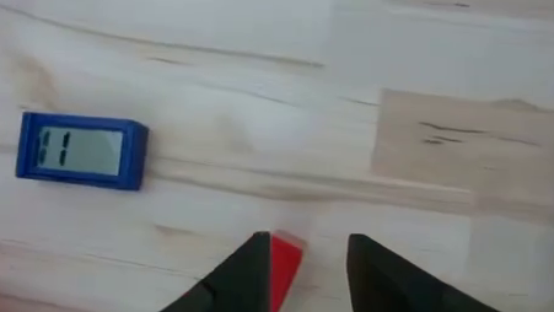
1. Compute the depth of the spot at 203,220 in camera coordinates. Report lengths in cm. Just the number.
20.6
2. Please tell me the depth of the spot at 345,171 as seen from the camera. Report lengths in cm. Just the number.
20.1
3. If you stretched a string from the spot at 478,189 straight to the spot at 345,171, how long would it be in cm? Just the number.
6.4
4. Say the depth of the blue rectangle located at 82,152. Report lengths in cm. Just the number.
20.4
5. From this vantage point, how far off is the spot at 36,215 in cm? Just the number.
21.6
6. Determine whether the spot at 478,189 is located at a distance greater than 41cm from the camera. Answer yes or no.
no
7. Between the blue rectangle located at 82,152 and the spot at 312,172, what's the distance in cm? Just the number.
11.8
